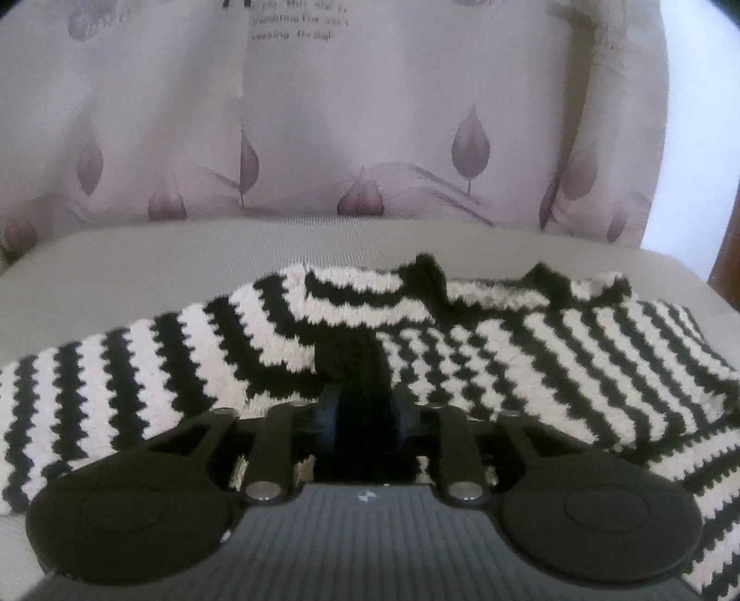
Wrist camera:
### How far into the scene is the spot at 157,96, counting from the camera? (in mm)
291 millimetres

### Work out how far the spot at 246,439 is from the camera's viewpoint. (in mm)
85 millimetres

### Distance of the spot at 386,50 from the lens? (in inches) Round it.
11 inches

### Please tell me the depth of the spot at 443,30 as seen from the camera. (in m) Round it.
0.28 metres

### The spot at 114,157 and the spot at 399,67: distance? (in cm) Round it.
37 centimetres

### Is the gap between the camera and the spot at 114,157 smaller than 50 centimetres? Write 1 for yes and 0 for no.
1

